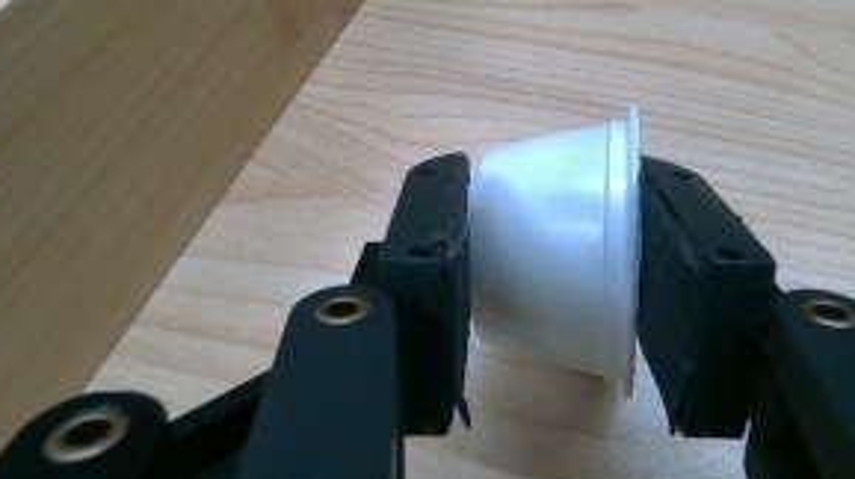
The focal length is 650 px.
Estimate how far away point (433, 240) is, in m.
0.077
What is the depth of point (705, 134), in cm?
17.5
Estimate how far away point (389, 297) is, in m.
0.072
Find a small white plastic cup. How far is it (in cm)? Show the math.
Position in the image: (554, 199)
Edges: (554, 134), (554, 362)
Size in pixels = 362 - 134 = 228 px
Actual size: about 3.5 cm
Distance = focal length * actual size / size in pixels = 650 * 3.5 / 228 = 10.0 cm
